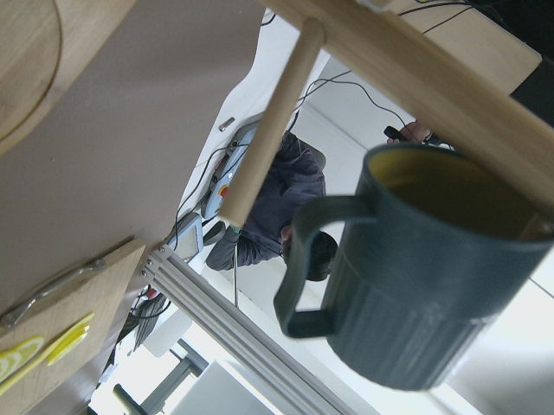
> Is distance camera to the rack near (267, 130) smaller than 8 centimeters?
nope
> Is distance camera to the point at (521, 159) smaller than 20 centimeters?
yep
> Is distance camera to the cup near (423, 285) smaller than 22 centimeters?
yep
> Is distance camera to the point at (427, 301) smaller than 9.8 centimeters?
nope
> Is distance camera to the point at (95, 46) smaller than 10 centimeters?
nope
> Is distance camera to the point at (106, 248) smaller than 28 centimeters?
nope
